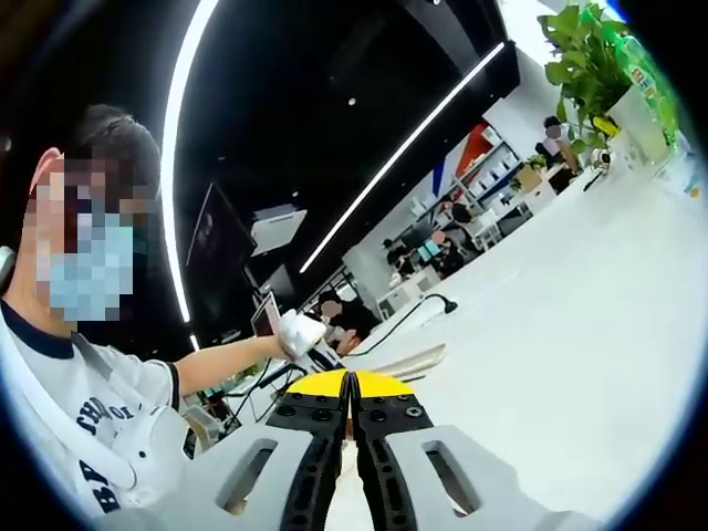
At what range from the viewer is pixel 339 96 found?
241.6cm

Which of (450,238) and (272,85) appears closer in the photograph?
(272,85)

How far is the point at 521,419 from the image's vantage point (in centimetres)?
14.8

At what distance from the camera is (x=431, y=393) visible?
0.34 meters

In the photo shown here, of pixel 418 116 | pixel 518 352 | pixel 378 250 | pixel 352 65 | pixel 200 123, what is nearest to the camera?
pixel 518 352

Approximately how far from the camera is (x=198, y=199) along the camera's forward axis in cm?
253.6

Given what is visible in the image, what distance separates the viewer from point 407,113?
129.18 inches

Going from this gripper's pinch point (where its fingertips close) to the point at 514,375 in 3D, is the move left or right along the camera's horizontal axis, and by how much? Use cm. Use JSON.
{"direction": "right", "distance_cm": 20.5}

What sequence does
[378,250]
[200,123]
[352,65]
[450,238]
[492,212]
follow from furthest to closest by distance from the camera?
[378,250]
[450,238]
[492,212]
[352,65]
[200,123]

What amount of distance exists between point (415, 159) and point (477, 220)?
1.91 metres

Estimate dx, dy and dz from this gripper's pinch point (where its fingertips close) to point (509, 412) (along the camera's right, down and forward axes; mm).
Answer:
(165, 109, 46)

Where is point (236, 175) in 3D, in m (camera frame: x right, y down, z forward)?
(-1.510, -1.178, 2.652)

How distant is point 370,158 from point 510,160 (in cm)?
301.6

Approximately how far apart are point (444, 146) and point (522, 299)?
5517mm

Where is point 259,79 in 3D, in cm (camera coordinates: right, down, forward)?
(-92.2, -187.7, 166.1)

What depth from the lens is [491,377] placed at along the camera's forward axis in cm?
26.0

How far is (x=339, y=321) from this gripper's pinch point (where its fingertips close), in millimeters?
2730

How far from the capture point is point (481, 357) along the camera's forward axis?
330 mm

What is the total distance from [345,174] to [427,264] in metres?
2.33

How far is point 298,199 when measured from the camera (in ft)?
12.65

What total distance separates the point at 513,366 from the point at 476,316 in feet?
0.96

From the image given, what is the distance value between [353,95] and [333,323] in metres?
3.00

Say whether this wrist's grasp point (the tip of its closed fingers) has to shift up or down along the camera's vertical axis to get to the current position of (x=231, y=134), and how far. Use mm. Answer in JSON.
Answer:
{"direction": "up", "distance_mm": 1534}

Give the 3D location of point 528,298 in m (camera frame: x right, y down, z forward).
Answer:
(0.369, 0.070, 0.377)

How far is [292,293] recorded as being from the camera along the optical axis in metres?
2.17

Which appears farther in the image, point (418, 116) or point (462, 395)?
point (418, 116)

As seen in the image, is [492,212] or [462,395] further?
[492,212]
